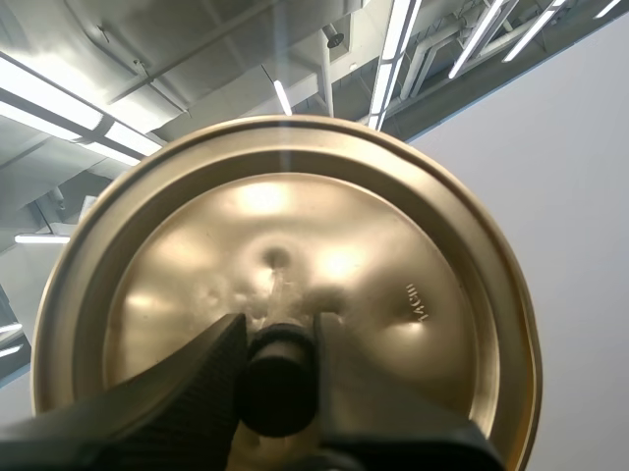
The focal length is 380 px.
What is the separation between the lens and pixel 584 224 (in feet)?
1.440

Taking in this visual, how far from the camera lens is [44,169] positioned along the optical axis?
8.529 feet

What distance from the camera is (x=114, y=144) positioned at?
2018 millimetres

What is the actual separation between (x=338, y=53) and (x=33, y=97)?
2241mm

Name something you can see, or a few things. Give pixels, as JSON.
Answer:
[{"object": "lid", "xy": [403, 235]}]

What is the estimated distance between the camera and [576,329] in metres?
0.423

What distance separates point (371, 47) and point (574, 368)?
3.247 metres

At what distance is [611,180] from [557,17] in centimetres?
385.7

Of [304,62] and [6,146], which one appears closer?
[6,146]

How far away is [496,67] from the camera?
3.781m

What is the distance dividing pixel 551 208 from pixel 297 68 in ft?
8.847

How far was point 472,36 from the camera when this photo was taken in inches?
114.79

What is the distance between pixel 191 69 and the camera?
2359 mm

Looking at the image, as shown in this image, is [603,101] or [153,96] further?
[153,96]

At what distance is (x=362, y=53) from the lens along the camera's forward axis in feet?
10.488

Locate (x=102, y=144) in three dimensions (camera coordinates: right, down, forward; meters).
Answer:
(-1.131, -0.465, 1.960)

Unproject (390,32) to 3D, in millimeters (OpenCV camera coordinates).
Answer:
(417, -1219, 2288)
